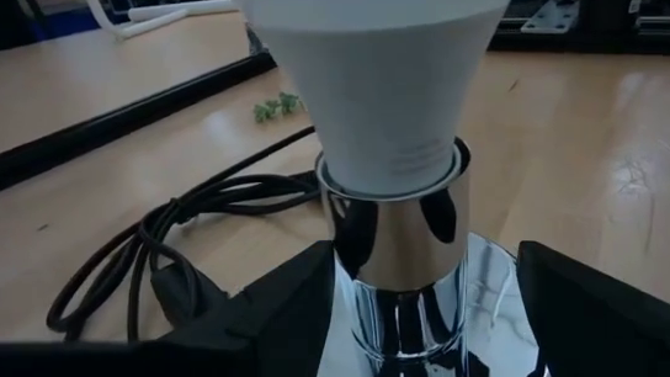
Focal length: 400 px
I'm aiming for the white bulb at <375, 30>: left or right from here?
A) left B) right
A) left
